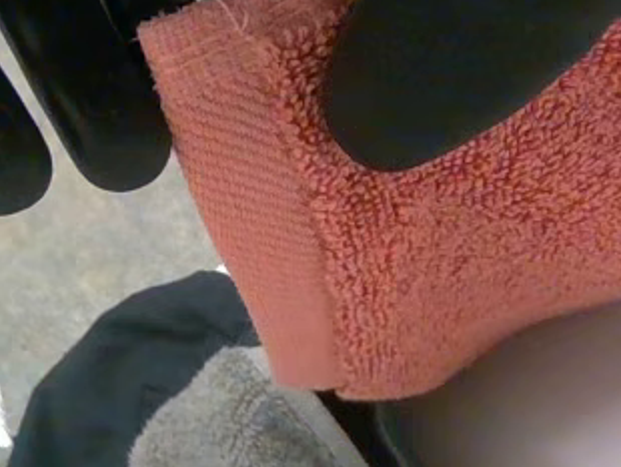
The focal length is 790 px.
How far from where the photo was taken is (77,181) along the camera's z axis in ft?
2.005

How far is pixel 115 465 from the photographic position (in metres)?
0.350

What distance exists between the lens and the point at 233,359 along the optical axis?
0.261 meters

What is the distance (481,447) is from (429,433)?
0.021m

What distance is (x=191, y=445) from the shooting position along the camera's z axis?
0.269 metres

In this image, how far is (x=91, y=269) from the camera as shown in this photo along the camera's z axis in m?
0.624

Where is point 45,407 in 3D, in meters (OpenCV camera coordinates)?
(-0.123, 0.081, 0.355)

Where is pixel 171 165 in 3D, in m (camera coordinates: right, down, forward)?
(-0.114, -0.056, 0.634)

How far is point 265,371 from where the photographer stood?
0.250 m

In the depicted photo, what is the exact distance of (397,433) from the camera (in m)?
0.248

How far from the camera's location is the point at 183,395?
0.278 m

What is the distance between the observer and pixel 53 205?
60.7 centimetres

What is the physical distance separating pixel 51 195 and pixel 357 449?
0.431m

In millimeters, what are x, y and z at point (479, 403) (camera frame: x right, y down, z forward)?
(57, 59, 285)
